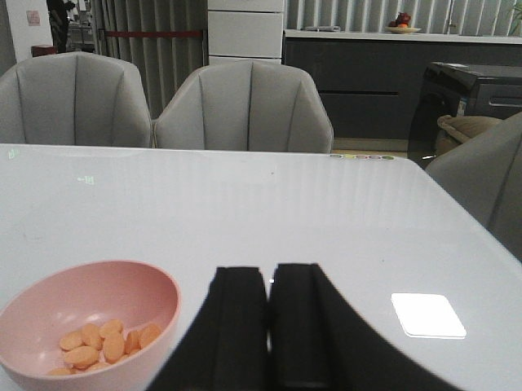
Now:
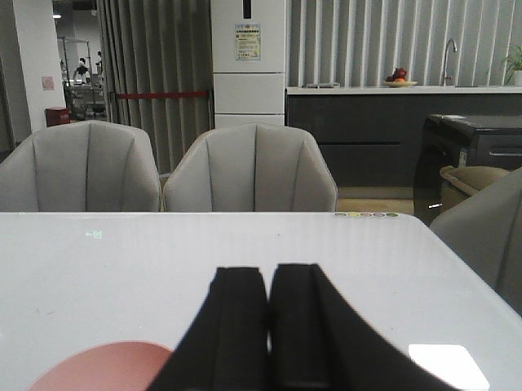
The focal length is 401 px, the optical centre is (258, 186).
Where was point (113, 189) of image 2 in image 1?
[103, 125]
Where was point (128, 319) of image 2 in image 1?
[118, 246]
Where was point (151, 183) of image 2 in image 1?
[142, 119]
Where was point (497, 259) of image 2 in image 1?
[490, 203]
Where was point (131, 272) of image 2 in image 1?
[121, 203]
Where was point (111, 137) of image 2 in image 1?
[99, 69]
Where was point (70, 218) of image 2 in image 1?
[58, 150]
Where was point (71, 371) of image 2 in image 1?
[58, 287]
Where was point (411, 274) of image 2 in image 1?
[404, 212]
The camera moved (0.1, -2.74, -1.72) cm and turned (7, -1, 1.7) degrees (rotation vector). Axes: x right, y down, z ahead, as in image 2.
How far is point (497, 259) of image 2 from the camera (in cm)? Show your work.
Same point in image 1: (490, 203)
Lens distortion: small
Corrected for the turn = (490, 203) rotated by (-7, 1, -1.7) degrees = (503, 246)
Parallax in y = 246 - 259 = -13 px
Pixels from centre = 246 - 186 = 60 px
Depth = (focal length × move down - pixels from centre × move ahead) / parallax = (401 × (-2.74) - 60 × (-1.72)) / (-13) = (-1098.74 - (-103.2)) / (-13) = -995.54 / (-13) = 76.6 cm
